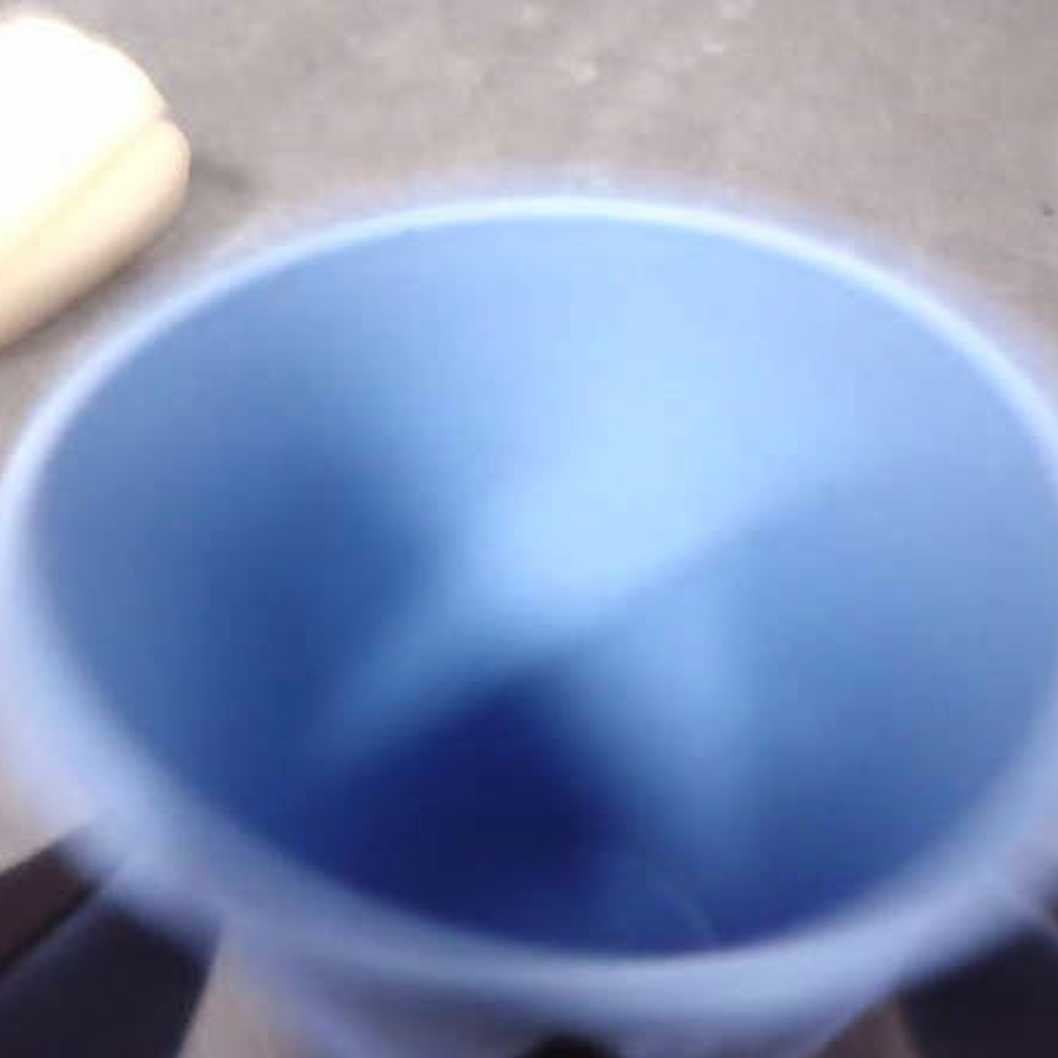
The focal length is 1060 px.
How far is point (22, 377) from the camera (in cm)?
24.8
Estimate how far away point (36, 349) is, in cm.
25.4
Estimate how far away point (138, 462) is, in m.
0.092
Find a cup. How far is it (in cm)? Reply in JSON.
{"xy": [557, 592], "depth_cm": 12.9}
